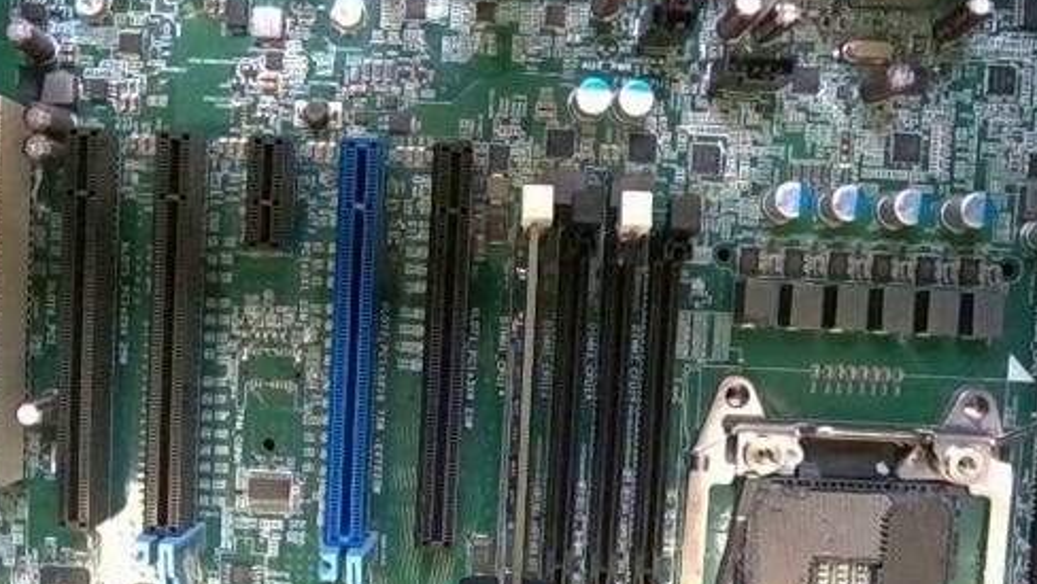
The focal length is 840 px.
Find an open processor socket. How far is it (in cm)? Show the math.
Pixel: (848, 576)
Edge pixels: (681, 559), (1005, 574)
Span in the image = sqrt((1005 - 681)**2 + (574 - 559)**2) = 324 px
True span ~ 7.7 cm
Distance from the camera = focal length * true span / span in the image = 840 * 7.7 / 324 = 20.0 cm
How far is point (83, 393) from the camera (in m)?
0.18
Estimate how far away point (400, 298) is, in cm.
19.2
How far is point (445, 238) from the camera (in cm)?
18.3
